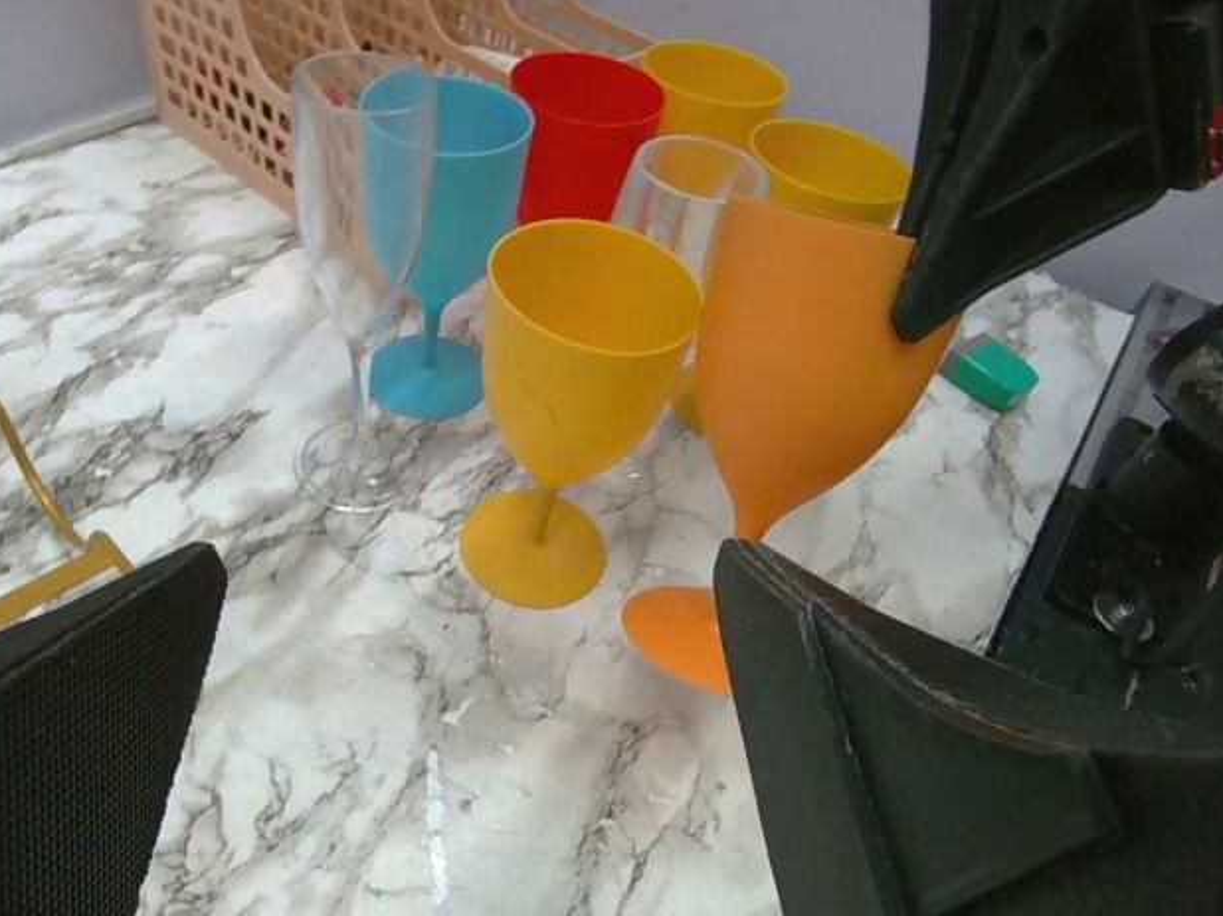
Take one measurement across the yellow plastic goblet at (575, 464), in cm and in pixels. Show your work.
Real span: about 18.4 cm
Edge pixels: (560, 607), (601, 223)
Span in pixels = sqrt((601 - 560)^2 + (607 - 223)^2) = 386 px
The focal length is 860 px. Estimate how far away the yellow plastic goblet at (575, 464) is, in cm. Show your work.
Depth = focal length * real span / span in pixels = 860 * 18.4 / 386 = 41.0 cm
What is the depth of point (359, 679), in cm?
38.0
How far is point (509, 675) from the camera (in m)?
0.39
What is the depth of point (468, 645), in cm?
39.8
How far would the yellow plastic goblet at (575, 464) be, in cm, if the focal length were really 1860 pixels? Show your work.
Depth = focal length * real span / span in pixels = 1860 * 18.4 / 386 = 88.7 cm
